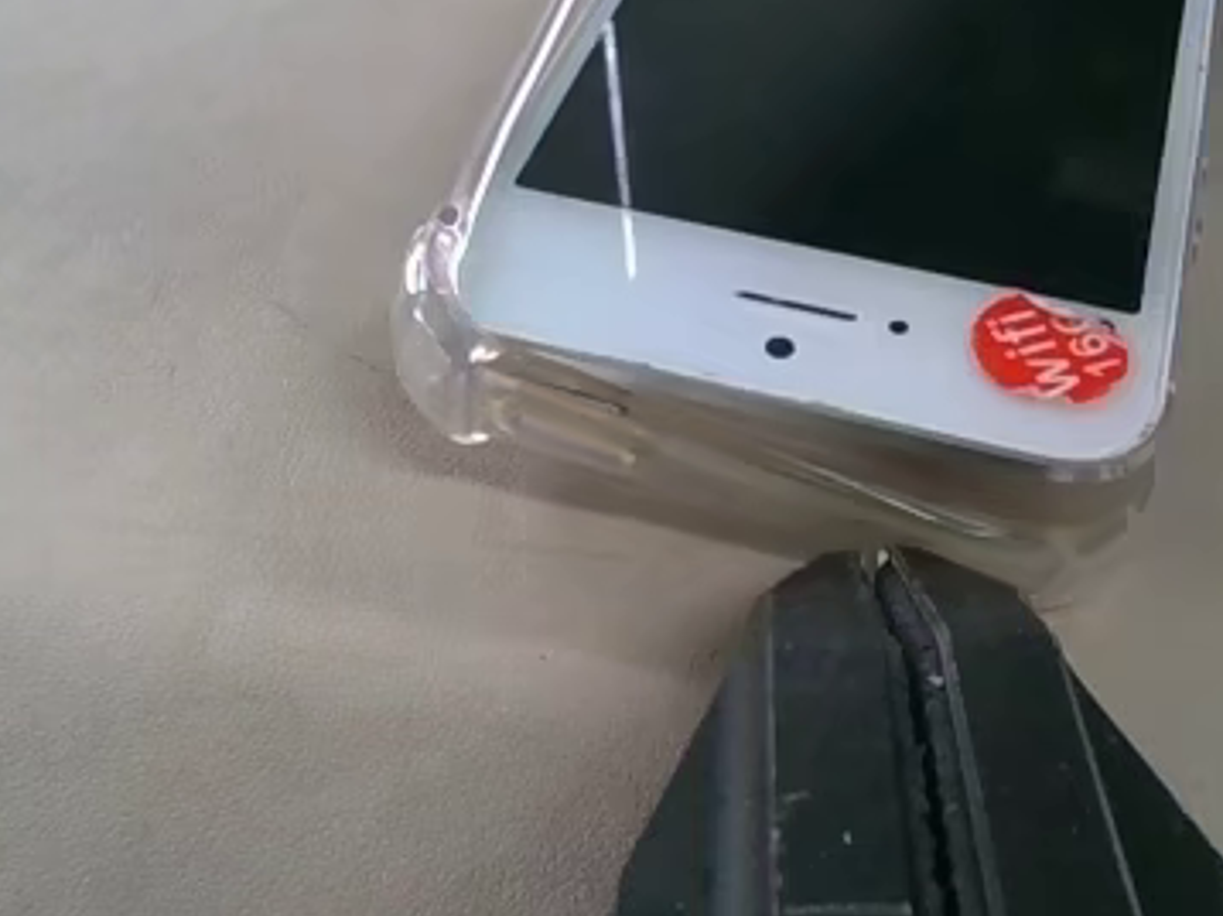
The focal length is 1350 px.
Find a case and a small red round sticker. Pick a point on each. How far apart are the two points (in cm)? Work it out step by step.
Case: pixel (657, 446), depth ≈ 10.7 cm
Small red round sticker: pixel (1036, 350), depth ≈ 10.3 cm
Offset across the image ≈ 3.0 cm
Depth offset = 10.7 - 10.3 = 0.4 cm
Straight-line distance = √(offset across the image² + depth offset²) = √(3.0² + 0.4²) = 3.0 cm
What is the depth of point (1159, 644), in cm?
10.3
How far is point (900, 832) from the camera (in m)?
0.065
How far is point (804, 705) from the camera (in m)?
0.077
